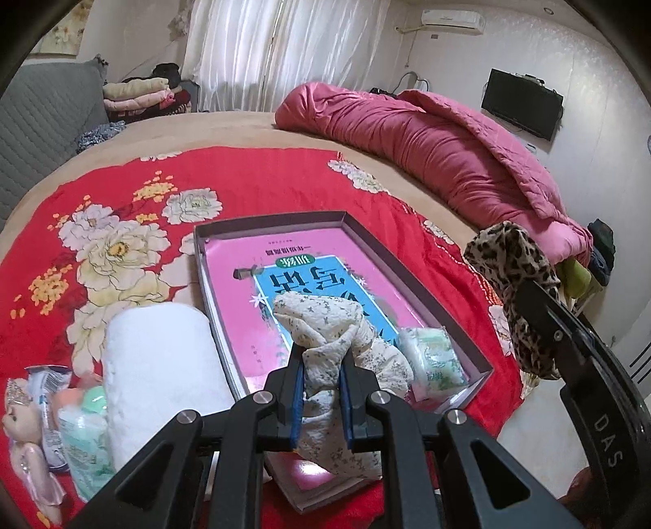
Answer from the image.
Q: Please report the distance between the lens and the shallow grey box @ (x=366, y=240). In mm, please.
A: ~346 mm
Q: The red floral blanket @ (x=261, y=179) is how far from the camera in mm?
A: ~478 mm
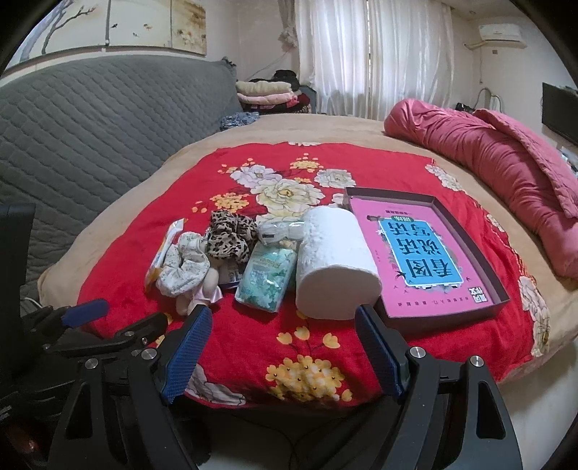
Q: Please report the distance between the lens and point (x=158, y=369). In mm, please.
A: ~67 mm
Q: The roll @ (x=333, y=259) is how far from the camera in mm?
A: ~210 mm
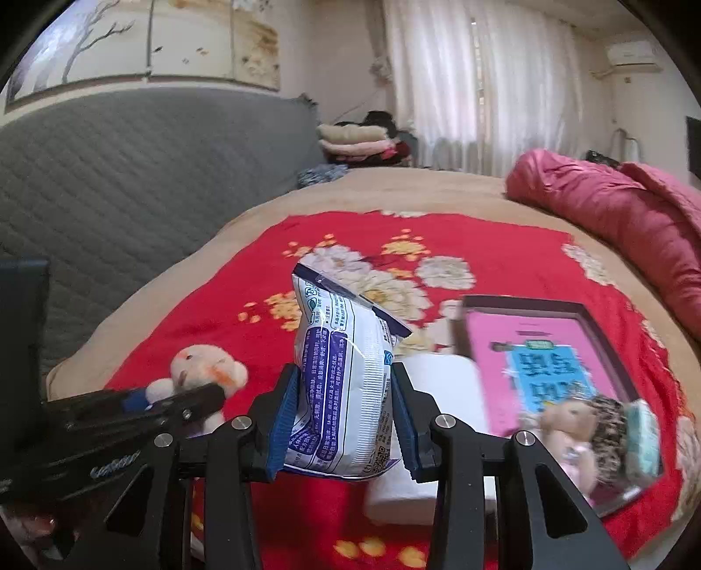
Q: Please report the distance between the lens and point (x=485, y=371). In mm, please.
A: ~268 mm
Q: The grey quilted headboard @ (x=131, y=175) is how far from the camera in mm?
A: ~477 mm
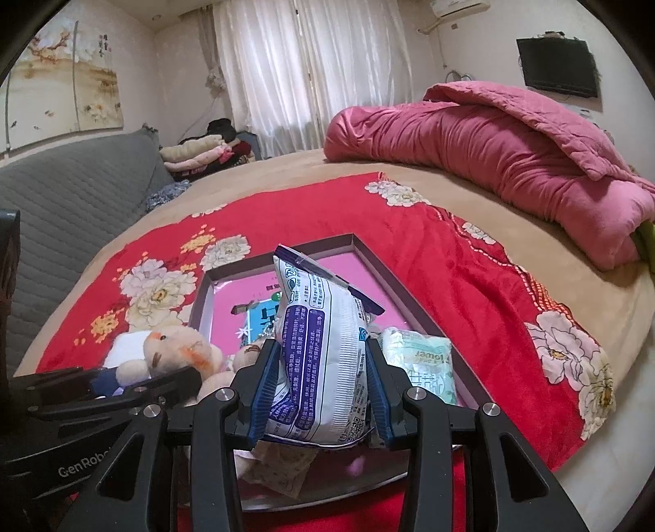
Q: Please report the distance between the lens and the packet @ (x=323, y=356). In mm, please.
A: ~109 mm
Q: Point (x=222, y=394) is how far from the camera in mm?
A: ~76 mm
